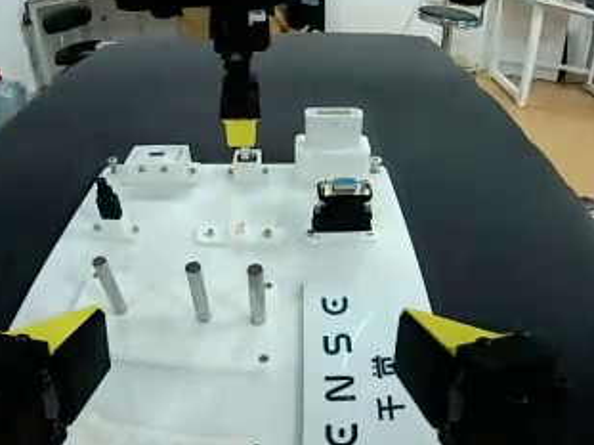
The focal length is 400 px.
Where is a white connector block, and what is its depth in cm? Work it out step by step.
Location: (331, 148)
Opposite edges: (297, 147), (369, 147)
Size in pixels = 369 − 297 = 72 px
True size ≈ 5.9 cm
Depth = focal length × true size / size in pixels = 400 × 5.9 / 72 = 32.8 cm
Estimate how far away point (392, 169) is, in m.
0.344
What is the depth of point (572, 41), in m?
2.528
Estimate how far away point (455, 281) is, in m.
0.228
